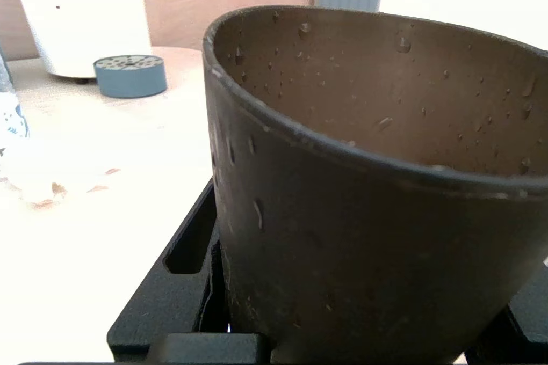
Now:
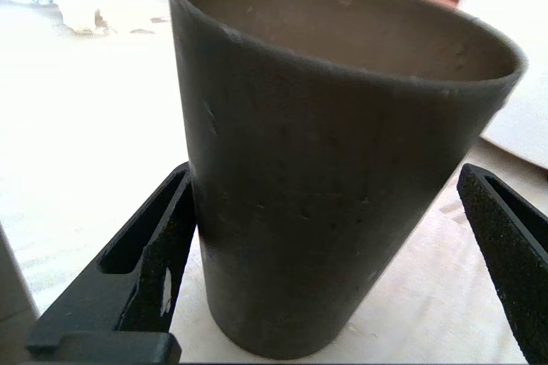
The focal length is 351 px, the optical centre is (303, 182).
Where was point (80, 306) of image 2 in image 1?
on the gripper
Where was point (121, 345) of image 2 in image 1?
on the gripper
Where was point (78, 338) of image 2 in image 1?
on the gripper
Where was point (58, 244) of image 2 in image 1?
out of view
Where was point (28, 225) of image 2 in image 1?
out of view
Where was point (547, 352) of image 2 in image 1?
on the gripper
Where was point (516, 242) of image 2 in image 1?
on the gripper
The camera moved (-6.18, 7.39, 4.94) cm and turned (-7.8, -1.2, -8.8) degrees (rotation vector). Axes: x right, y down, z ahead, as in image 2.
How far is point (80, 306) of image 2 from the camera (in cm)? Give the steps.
In image 1: it moves with the camera, so can't triangulate
Depth ~ 7.0 cm
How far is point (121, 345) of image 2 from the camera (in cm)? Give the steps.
In image 1: it moves with the camera, so can't triangulate
Depth ~ 6.0 cm
